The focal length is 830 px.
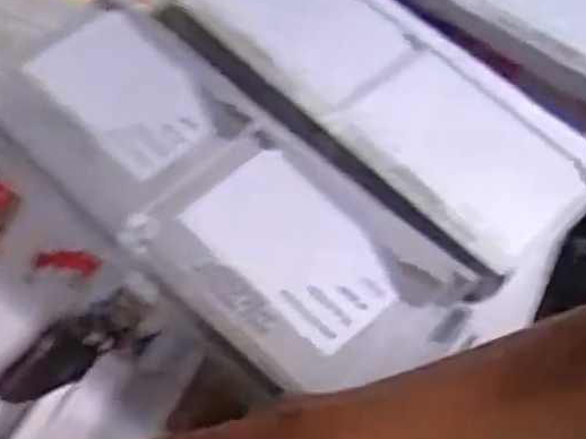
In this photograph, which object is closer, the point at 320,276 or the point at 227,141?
the point at 320,276

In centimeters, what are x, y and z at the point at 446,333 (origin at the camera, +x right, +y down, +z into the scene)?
(8.3, 6.1, 44.7)

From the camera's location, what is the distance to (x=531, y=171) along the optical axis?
52.1 centimetres

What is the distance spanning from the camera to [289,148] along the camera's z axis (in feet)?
1.648

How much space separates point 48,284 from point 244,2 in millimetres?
235

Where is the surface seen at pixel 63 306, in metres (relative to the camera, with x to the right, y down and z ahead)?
(-0.140, 0.053, 0.517)

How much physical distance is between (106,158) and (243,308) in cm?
13.4

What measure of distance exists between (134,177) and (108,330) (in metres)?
0.094

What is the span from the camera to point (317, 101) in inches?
21.48

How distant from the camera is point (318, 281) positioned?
17.84 inches

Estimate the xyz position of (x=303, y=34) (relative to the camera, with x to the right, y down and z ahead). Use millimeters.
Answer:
(7, -127, 567)

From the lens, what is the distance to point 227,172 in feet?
1.628

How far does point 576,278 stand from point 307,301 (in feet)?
1.248

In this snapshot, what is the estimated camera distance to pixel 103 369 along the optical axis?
482 mm

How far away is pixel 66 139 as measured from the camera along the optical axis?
503 millimetres

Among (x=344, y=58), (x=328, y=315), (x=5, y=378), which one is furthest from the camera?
(x=344, y=58)

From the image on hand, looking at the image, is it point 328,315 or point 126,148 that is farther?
point 126,148

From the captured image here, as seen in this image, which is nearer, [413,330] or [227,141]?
[413,330]

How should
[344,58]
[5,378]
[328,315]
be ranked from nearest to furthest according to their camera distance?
[328,315] → [5,378] → [344,58]

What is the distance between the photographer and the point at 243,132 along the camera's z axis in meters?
0.507

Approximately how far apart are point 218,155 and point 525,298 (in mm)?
201

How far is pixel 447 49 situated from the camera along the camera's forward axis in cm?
56.6

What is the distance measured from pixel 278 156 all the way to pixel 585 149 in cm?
20.3
